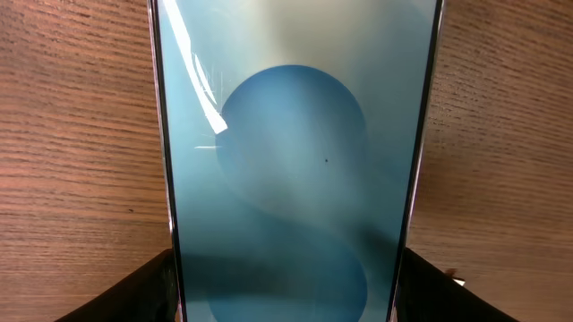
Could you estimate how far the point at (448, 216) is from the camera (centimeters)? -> 14.6 cm
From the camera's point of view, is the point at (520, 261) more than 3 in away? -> yes
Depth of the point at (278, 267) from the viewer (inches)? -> 3.4 in
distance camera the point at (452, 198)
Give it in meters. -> 0.141 m
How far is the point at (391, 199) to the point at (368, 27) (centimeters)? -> 4.6 cm
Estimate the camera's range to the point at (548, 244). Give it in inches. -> 6.8 in
